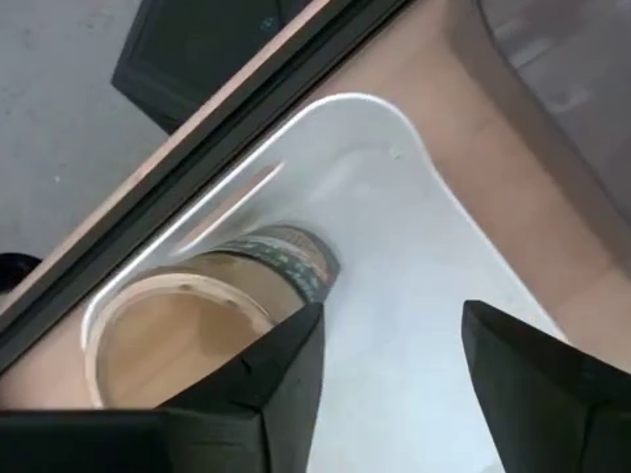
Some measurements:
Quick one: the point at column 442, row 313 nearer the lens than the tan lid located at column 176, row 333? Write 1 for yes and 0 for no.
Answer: 0
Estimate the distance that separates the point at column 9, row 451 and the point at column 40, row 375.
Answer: I'd say 264 mm.
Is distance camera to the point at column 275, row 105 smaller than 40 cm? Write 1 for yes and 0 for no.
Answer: 1
